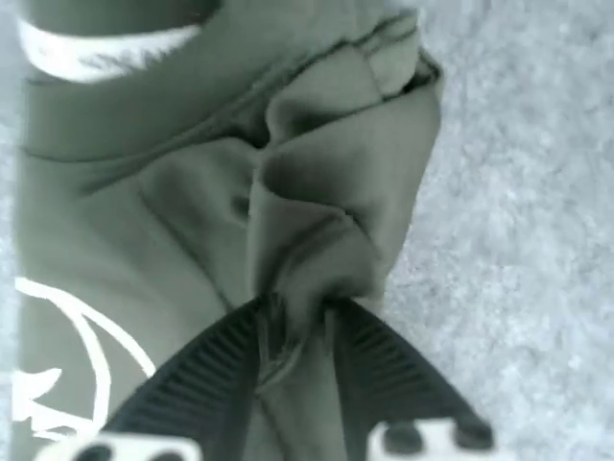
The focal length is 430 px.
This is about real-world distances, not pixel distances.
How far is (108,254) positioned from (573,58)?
0.500 feet

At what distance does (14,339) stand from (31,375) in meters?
0.024

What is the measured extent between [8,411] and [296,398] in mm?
127

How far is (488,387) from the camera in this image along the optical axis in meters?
0.162

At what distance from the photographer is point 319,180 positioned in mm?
132

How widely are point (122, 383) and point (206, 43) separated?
117 mm

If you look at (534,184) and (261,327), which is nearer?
(261,327)

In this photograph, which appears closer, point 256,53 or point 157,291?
point 256,53

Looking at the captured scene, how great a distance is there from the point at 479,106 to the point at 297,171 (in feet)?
0.194

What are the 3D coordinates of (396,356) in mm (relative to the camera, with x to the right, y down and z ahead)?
(21, 29, 101)

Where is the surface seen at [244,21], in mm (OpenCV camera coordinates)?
(-16, -55, 114)

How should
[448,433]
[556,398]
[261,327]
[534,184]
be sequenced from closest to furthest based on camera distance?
[448,433]
[261,327]
[534,184]
[556,398]

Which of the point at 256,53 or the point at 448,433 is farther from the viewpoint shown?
the point at 256,53

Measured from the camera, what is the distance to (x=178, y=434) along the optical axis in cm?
8.0

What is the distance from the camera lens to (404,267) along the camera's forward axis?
151 millimetres

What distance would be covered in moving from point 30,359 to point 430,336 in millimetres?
143

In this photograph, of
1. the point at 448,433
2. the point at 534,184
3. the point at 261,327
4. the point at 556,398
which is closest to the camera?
the point at 448,433

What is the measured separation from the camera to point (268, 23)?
116mm

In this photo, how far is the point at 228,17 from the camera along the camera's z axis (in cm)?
11.3

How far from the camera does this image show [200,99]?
123mm

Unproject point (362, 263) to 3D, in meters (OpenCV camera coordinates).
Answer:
(0.018, 0.010, 0.137)

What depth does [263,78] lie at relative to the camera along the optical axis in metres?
0.123

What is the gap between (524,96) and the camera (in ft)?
0.431
